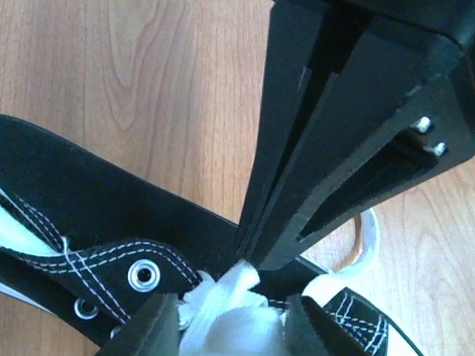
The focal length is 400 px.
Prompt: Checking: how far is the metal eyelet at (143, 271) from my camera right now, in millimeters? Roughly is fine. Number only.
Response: 128

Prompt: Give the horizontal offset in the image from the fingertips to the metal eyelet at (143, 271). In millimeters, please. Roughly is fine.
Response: left: 29

